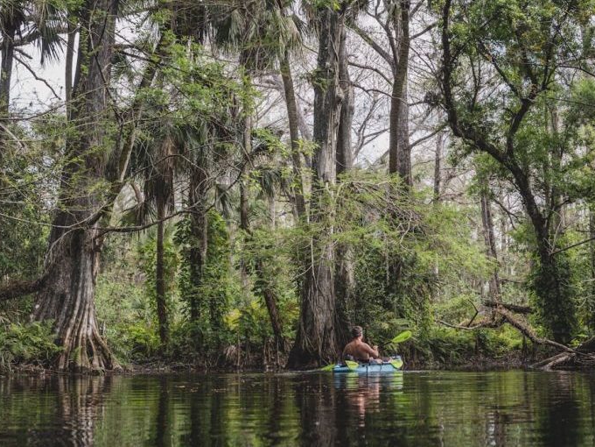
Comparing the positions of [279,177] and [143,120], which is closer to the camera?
[143,120]

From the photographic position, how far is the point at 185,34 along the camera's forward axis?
18.8 metres

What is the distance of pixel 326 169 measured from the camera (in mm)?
18231

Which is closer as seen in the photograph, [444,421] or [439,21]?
[444,421]

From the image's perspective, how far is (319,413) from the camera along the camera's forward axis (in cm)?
679

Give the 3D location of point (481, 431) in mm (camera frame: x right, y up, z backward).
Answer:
(1339, -1511, -5260)

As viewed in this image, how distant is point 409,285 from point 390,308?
942 millimetres

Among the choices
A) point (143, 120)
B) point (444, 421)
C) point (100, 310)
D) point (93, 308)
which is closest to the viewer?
point (444, 421)

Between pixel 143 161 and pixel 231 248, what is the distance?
4.63 metres

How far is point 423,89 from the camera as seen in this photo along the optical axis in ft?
77.6

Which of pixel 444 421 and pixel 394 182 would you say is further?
pixel 394 182

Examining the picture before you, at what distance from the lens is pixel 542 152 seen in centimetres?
2008

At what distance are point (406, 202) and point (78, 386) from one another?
388 inches

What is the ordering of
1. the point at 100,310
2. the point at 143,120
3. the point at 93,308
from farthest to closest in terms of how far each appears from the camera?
the point at 100,310, the point at 93,308, the point at 143,120

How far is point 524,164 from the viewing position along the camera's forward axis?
20333mm

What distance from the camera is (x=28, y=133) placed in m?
11.8

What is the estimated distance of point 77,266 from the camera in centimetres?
1665

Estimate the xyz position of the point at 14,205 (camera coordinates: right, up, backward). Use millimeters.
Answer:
(-6887, 436, -17654)

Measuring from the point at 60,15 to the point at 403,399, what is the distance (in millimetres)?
11077

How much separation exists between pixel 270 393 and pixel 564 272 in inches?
509

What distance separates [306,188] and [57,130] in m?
11.7

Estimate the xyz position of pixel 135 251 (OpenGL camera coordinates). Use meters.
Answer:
(-7.14, -1.25, -31.87)

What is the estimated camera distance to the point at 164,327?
72.9 ft
